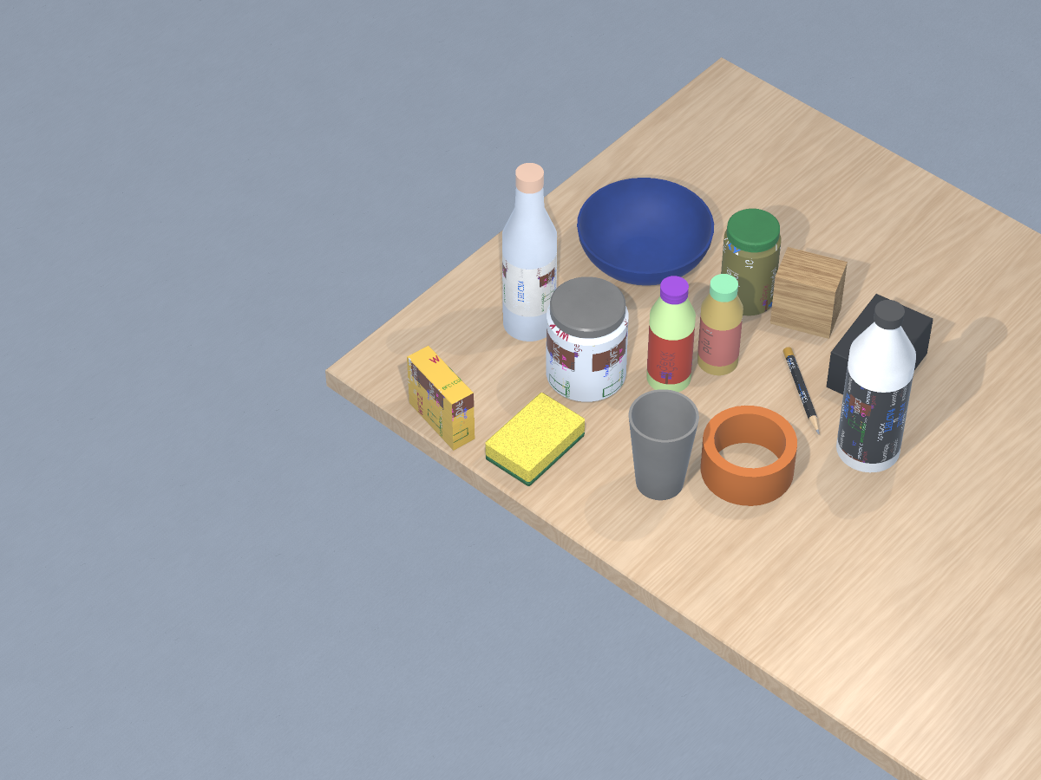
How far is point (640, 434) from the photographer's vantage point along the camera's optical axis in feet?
8.39

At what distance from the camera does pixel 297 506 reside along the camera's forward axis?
143.03 inches

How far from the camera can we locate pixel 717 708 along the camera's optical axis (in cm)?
339.5

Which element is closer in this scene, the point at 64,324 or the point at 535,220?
the point at 535,220

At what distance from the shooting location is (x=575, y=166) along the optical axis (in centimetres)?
411.3

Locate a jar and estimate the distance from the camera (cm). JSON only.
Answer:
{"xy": [586, 339], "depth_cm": 265.4}

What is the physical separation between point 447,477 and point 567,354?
1022 millimetres

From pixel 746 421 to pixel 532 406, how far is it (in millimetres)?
231

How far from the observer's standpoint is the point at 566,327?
2.65 m

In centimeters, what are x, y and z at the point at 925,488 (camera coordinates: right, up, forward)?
(43.0, -10.5, 264.7)

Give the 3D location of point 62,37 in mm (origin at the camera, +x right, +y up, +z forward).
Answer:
(-796, 613, 4334)

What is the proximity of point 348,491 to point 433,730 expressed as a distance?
43.9cm

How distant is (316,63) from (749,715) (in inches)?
59.15

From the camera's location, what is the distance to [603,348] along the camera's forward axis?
2663 millimetres

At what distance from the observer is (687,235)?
2.88 m

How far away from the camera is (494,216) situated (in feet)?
13.24

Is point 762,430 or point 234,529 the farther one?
point 234,529
